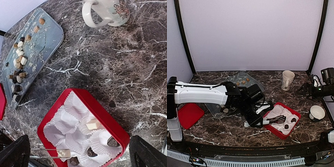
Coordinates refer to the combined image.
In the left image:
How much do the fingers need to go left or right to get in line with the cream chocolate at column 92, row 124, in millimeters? right: 29 mm
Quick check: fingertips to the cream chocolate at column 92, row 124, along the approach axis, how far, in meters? 0.128 m
